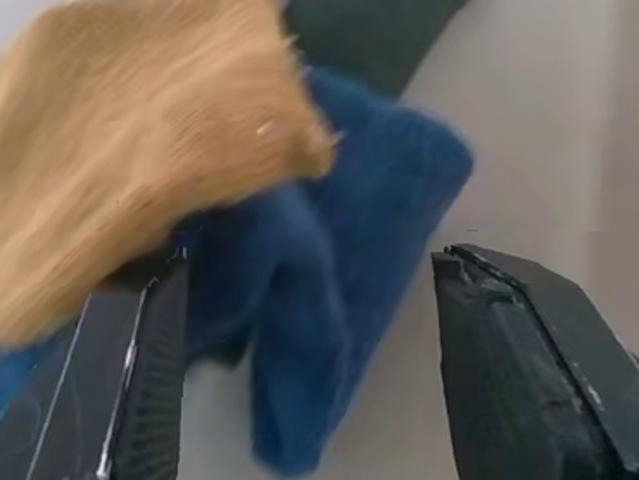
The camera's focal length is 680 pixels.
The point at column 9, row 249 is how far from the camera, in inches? 4.1 inches.
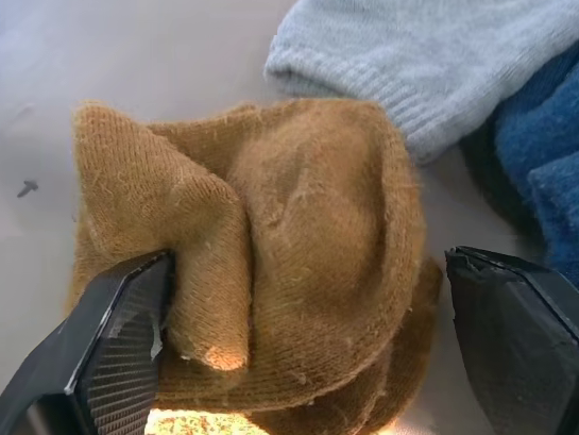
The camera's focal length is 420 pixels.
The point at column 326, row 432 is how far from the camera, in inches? 3.3 inches.
